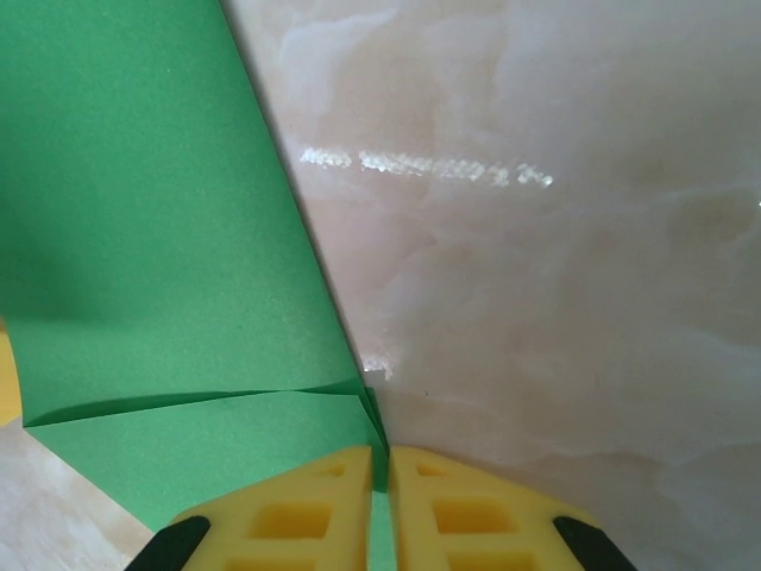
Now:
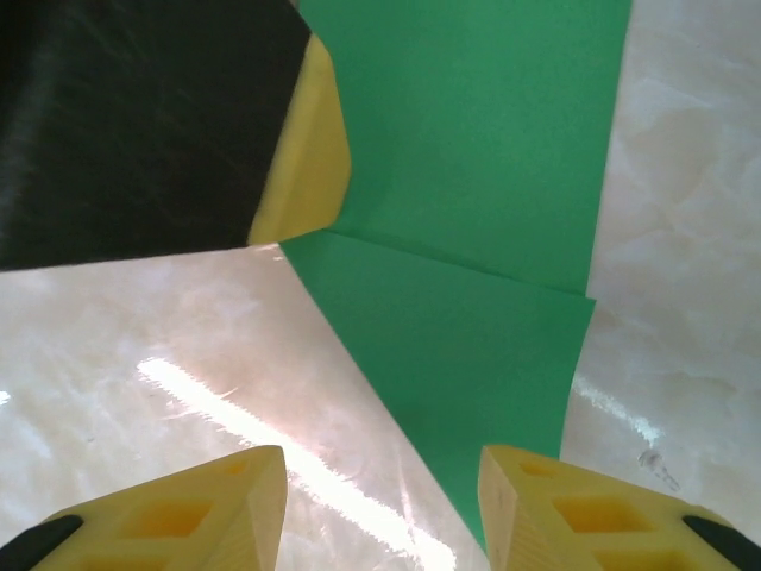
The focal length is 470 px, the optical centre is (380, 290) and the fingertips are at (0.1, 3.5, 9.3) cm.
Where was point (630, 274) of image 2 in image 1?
[408, 328]
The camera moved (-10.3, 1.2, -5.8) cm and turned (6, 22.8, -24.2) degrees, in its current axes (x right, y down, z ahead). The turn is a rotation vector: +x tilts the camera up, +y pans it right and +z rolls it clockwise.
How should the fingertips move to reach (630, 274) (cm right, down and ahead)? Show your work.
Match in image 1: (408, 328)
Lens distortion: small
Without the rotation = (408, 328) rotated by (-6, -22.8, 24.2) degrees = (188, 349)
Parallax in x = 188 − 630 = -442 px
Pixels from centre = 188 − 380 = -192 px
Depth = (focal length × move right − pixels from centre × move ahead) ÷ parallax = (470 × (-10.3) − (-192) × (-5.8)) ÷ (-442) = (-4841 − 1113.6) ÷ (-442) = -5954.6 ÷ (-442) = 13.5 cm
Right of the camera = (x − centre x) × depth ÷ focal length = (630 − 380) × 13.5 ÷ 470 = 7.2 cm
Down from the camera = (y − centre y) × depth ÷ focal length = (274 − 290) × 13.5 ÷ 470 = -0.5 cm
From the fingertips = (right, down, depth) − fingertips = (7.2, -0.5, 13.5) − (0.1, 3.5, 9.3) = (7.1, -4.0, 4.2) cm
Between the fingers? no
